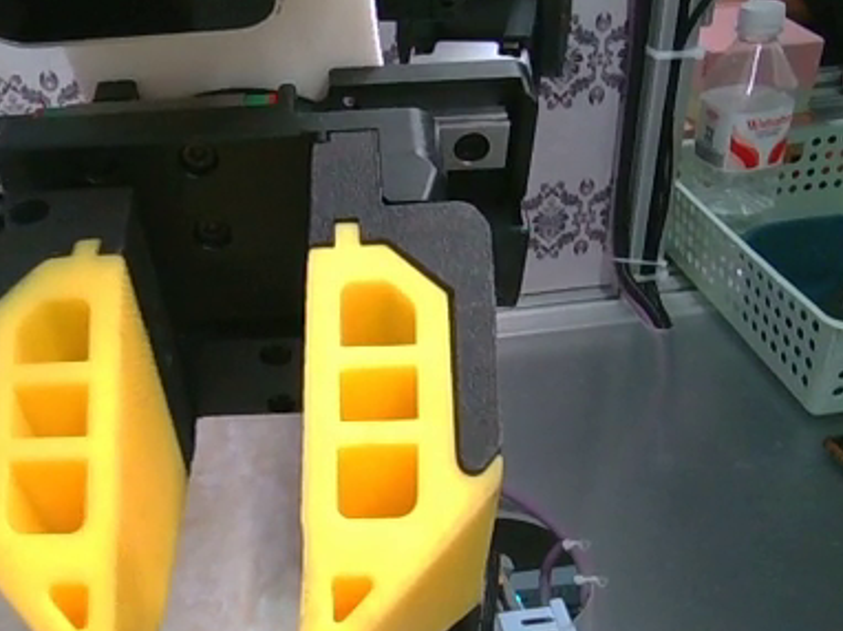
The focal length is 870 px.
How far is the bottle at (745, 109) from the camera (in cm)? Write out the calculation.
True span ≈ 7.0 cm
Edges: (700, 100), (791, 118)
Span in pixels = √((791 - 700)² + (118 - 100)²) = 93 px
Depth = focal length × true span / span in pixels = 870 × 7.0 / 93 = 65.5 cm
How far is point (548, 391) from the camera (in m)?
0.659
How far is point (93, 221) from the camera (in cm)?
13.1
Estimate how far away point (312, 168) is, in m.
0.130
